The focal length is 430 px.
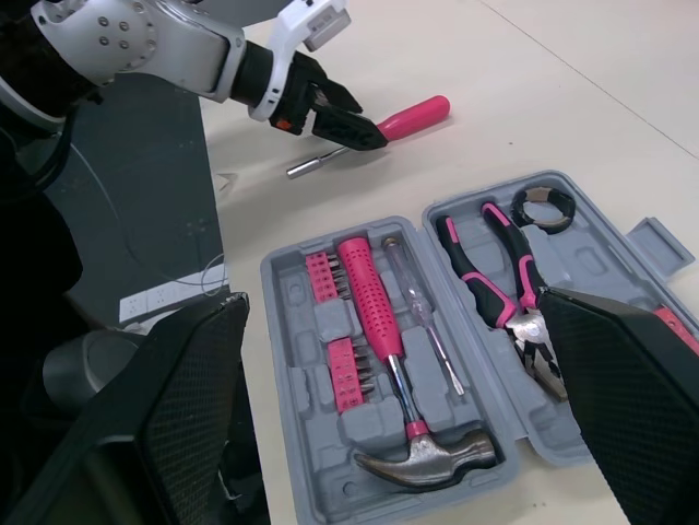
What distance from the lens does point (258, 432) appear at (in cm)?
27.7

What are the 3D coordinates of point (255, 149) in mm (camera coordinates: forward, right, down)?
(461, -105, -124)

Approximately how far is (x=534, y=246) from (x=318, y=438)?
0.657 ft

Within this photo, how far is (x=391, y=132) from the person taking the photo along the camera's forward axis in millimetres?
418

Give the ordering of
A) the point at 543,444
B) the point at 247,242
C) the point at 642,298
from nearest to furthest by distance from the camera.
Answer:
the point at 543,444 → the point at 642,298 → the point at 247,242

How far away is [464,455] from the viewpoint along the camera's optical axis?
0.233 metres

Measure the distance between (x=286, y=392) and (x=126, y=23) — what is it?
0.837ft

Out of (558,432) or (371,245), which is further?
(371,245)

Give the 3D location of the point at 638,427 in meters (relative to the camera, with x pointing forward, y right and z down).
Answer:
(0.067, 0.045, 0.025)

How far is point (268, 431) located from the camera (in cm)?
27.6

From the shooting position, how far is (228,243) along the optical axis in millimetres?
380

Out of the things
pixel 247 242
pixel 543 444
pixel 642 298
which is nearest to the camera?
pixel 543 444

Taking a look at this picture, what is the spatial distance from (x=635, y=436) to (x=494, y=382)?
195 mm

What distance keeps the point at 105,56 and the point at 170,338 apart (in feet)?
0.939

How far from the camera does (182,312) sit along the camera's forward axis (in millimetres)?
78

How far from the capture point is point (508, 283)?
29.7cm

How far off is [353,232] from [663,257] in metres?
0.217

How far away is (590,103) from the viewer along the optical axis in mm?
426

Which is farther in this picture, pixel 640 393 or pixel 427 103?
pixel 427 103

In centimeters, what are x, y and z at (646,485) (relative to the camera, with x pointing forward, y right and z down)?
(6.6, 4.6, 3.4)

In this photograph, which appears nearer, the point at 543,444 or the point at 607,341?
the point at 607,341

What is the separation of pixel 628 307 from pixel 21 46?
346mm

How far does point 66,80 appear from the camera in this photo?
0.280m
